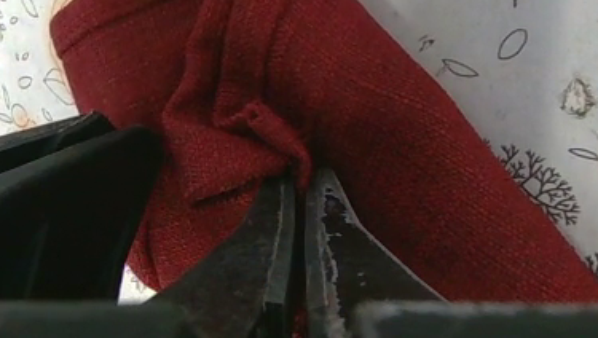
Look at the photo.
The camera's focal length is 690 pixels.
depth order pixel (361, 238) vs pixel (102, 126) - farther: Pixel (102, 126).
pixel (404, 96) → pixel (361, 238) length: 1.5 inches.
depth reading for pixel (402, 298): 3.2 inches.
pixel (85, 294) depth: 5.3 inches.
est. distance pixel (102, 126) to pixel (402, 298): 3.8 inches.
